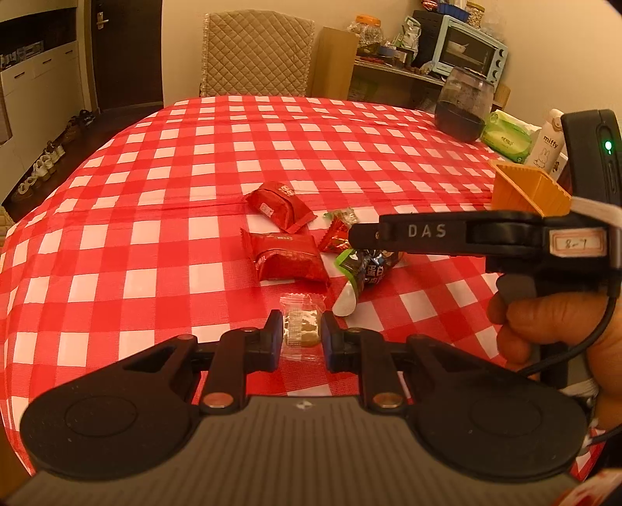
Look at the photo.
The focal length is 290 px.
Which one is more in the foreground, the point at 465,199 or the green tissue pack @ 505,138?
point at 465,199
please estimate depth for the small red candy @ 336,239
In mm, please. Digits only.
252
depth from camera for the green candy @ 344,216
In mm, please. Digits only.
273
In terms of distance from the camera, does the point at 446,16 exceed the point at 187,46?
no
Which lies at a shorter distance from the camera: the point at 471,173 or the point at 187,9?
point at 471,173
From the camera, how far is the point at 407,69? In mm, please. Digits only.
1010
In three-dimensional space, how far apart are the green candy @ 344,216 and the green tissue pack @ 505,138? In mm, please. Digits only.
603
